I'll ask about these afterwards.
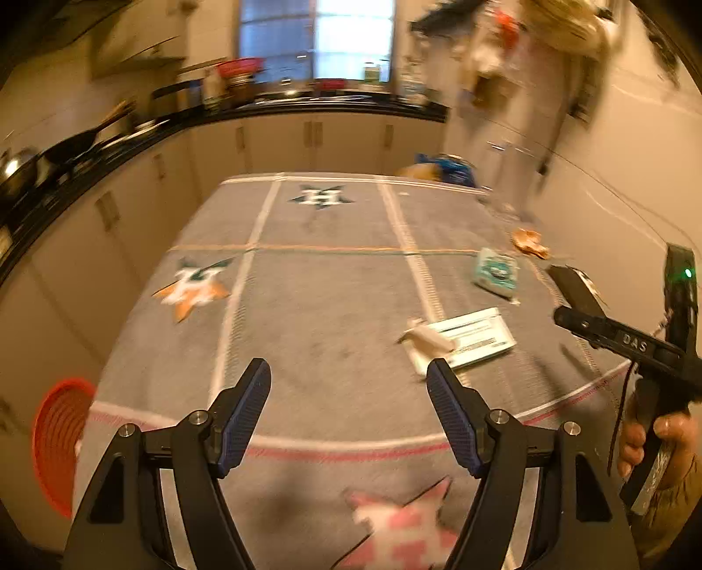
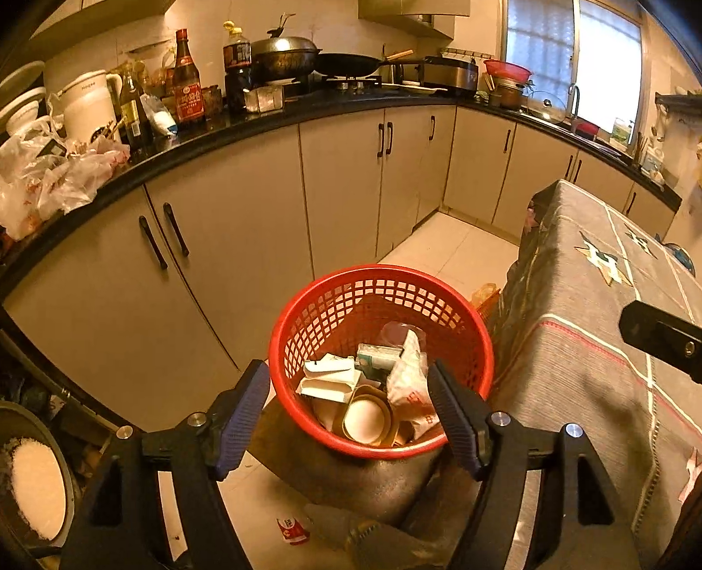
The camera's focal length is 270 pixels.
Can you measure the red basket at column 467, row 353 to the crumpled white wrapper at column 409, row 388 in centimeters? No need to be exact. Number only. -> 9
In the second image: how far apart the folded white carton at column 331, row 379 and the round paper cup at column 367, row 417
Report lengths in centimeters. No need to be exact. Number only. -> 7
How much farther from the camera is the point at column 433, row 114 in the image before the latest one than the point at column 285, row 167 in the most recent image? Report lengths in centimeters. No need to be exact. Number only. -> 55
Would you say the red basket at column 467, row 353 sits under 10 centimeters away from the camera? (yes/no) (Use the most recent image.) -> No.
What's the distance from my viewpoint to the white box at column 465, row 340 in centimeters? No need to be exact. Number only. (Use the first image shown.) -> 24
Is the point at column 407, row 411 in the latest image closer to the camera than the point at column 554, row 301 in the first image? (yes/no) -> Yes.
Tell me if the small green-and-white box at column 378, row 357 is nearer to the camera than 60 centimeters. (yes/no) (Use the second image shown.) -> Yes.
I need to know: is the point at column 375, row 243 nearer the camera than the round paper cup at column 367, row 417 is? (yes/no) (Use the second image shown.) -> No.
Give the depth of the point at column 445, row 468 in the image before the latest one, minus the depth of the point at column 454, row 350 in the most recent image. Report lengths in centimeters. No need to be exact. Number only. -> -13
